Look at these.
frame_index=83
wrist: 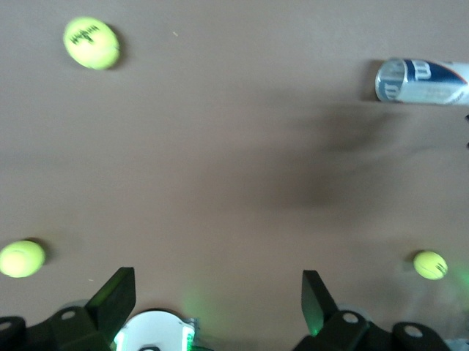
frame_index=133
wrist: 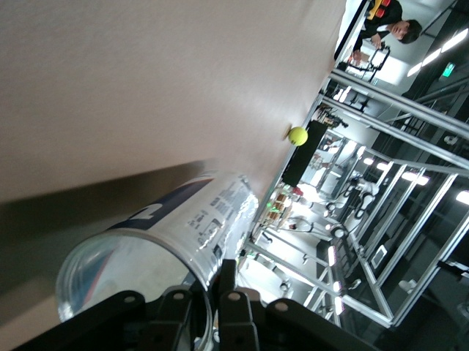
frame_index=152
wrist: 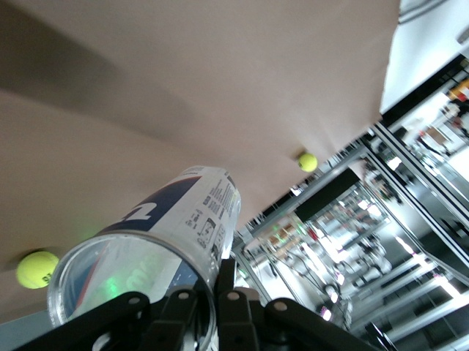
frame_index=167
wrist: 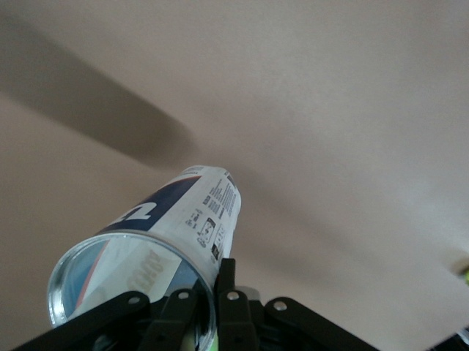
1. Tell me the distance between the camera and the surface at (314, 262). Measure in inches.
about 23.8 inches
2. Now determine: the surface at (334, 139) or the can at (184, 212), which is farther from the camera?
the surface at (334, 139)
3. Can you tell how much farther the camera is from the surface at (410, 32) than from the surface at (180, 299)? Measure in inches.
about 10.0 inches
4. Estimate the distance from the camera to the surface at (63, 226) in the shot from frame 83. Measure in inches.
about 21.9 inches
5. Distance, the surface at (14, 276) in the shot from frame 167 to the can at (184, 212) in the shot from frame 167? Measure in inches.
about 18.0 inches
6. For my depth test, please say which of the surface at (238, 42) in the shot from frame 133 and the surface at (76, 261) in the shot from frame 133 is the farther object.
the surface at (238, 42) in the shot from frame 133
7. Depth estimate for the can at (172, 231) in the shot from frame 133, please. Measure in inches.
about 5.2 inches
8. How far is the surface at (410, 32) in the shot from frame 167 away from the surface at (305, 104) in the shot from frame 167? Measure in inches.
about 6.4 inches
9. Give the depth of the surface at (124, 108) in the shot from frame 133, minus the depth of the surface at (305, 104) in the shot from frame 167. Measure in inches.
-9.9 inches
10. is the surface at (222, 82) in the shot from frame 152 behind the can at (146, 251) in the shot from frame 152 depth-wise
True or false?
true
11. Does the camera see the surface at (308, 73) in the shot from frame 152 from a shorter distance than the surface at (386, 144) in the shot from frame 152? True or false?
true
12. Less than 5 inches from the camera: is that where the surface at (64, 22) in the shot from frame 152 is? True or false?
false
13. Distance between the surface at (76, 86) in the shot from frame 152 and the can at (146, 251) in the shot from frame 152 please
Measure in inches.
about 8.8 inches
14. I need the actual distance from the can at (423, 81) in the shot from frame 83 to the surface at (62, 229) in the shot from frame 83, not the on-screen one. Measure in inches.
about 28.1 inches
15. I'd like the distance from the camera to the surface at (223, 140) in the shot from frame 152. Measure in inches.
about 24.2 inches
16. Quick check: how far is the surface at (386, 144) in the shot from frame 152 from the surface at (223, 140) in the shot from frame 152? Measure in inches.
about 41.3 inches
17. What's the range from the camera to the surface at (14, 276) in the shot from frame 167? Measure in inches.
about 17.5 inches
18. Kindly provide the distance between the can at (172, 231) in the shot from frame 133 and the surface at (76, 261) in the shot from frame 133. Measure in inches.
about 2.0 inches
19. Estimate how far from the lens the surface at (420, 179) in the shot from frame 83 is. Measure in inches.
about 25.5 inches
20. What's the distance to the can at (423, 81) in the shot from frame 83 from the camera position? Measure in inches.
about 18.5 inches
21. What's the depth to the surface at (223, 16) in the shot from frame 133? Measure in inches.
about 7.5 inches
